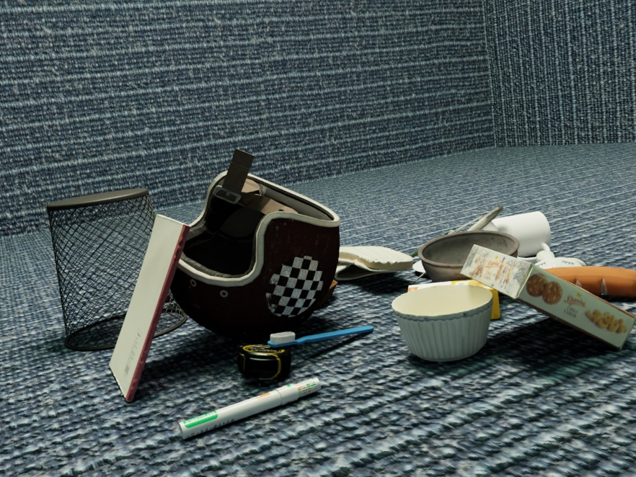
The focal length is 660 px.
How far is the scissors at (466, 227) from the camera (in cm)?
108.9
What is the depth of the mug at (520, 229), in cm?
112.0
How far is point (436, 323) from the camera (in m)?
0.72
